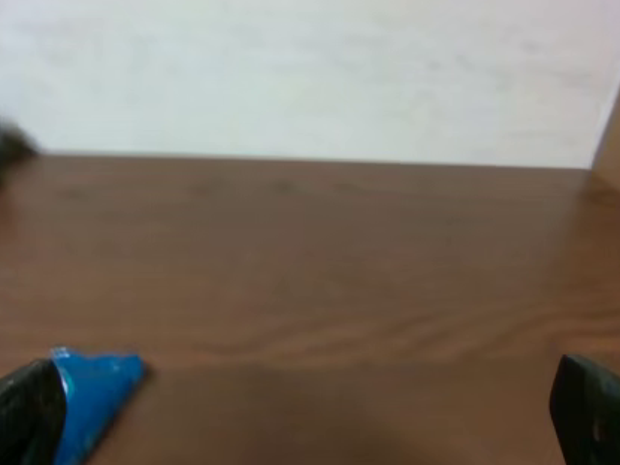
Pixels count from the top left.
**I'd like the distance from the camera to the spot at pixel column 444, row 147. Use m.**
0.653 m

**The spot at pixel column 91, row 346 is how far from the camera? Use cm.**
31.8 cm

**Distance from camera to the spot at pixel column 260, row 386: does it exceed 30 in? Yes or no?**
no

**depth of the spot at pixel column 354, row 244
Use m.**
0.463 m

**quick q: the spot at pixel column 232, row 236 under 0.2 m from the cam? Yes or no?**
no

